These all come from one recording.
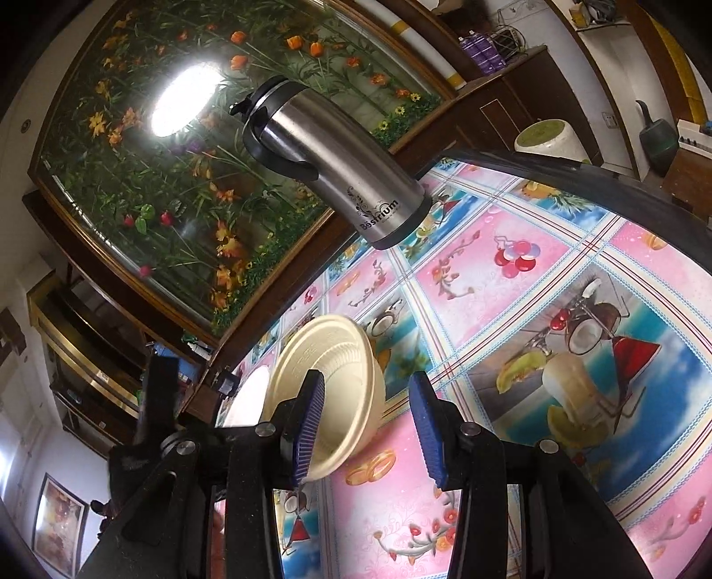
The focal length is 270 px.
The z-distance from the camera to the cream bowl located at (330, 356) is 276 mm.
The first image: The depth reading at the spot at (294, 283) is 1285 mm.
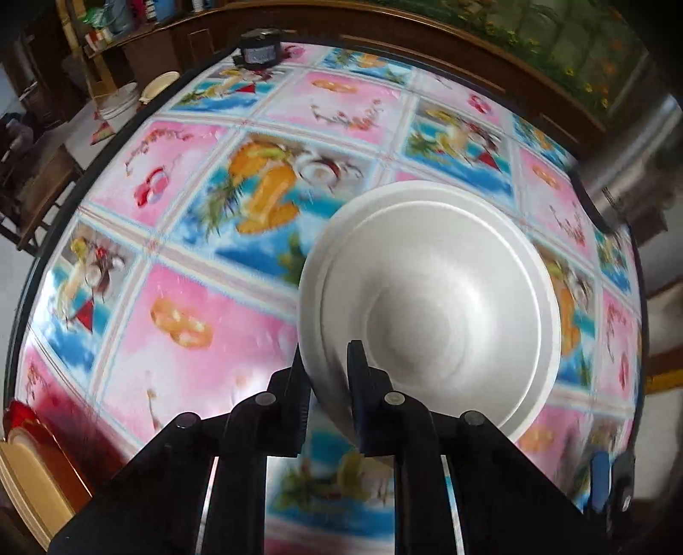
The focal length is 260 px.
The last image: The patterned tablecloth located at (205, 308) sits 159 mm from the camera.
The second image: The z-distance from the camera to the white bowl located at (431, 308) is 155 mm.
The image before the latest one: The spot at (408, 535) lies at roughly 127 mm from the camera.
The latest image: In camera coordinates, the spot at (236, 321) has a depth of 157 mm.
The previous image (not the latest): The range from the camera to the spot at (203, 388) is 1386 mm.
